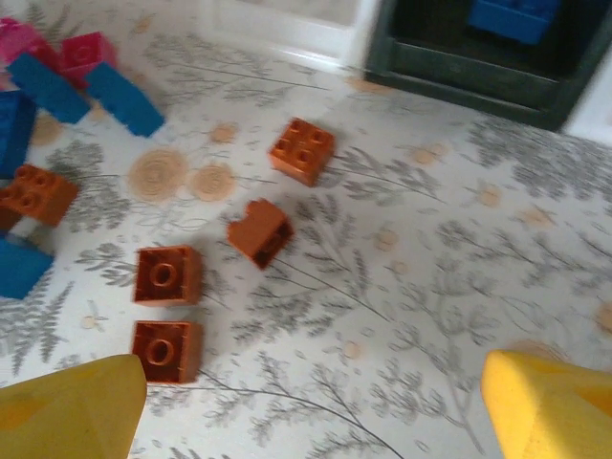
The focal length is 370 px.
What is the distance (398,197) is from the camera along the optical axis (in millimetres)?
234

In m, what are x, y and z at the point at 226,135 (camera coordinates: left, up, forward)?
(0.058, 0.066, 0.263)

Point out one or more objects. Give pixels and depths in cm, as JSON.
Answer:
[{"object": "black tray", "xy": [459, 80], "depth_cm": 21.6}]

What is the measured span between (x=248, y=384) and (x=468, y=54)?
223mm

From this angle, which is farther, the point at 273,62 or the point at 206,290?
the point at 273,62

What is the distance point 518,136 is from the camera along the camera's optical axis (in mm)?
239

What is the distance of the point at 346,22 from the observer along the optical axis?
0.929ft

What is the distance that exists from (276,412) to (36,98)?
0.26 metres

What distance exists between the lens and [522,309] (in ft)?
0.67

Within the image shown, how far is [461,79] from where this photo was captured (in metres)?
0.22

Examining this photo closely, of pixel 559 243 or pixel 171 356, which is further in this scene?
pixel 559 243

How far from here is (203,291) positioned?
227 millimetres

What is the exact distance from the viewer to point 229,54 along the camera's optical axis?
28.7 centimetres

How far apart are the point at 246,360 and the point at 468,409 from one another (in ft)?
0.40

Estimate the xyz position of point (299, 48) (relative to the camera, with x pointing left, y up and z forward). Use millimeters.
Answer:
(6, 116, 239)

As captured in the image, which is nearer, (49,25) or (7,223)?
(7,223)

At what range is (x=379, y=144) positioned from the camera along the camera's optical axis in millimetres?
248

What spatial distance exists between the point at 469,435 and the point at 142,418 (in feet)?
0.58
